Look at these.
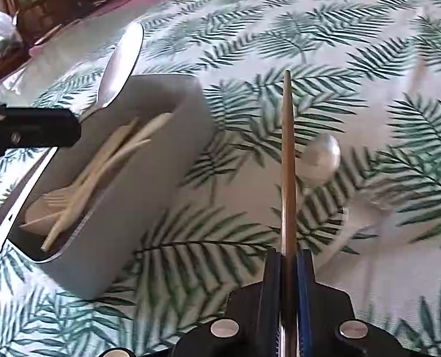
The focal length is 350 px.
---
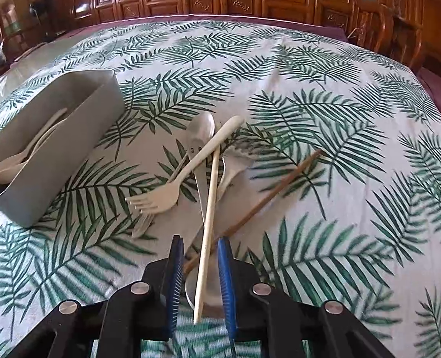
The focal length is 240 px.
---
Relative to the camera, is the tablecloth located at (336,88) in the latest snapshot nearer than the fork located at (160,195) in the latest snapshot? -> No
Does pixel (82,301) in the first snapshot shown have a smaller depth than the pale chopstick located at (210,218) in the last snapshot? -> No
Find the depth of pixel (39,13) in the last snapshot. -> 102.7 centimetres
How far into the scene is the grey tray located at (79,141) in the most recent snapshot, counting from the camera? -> 21.4 centimetres
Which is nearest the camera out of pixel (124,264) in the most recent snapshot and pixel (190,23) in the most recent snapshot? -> Pixel (124,264) in the most recent snapshot
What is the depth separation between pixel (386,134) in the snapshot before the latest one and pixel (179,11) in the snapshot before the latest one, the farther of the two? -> 41.9 centimetres
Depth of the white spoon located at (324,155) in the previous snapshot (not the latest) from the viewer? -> 26.2 centimetres
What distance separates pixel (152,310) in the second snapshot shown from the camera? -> 6.8 centimetres
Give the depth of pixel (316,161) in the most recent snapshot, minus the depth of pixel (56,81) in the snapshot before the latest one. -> -40.9 centimetres
